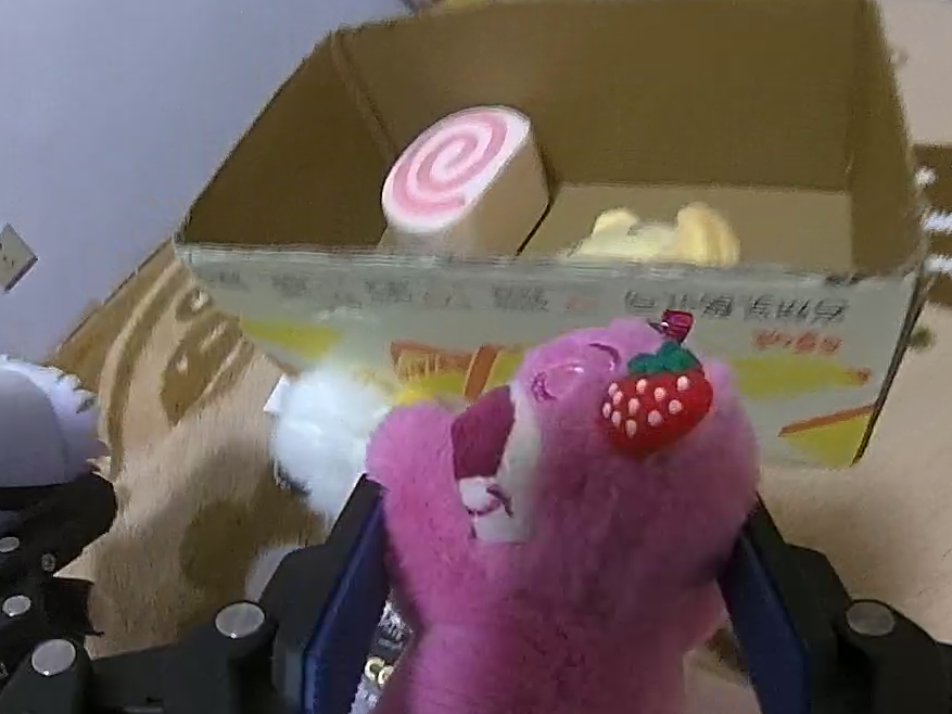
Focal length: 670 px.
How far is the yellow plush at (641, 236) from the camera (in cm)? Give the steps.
Real size ≈ 5.9 cm
Opposite edges: (587, 236), (735, 236)
Size in the image = 735 - 587 = 148 px
Distance = focal length × real size / size in the image = 670 × 5.9 / 148 = 26.7 cm
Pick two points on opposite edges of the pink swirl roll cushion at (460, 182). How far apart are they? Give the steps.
Real size ≈ 7.5 cm
Opposite edges: (384, 182), (546, 182)
Size in the image = 546 - 384 = 162 px
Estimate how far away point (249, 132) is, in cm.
24.8
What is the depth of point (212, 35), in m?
0.987
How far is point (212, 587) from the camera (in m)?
0.244
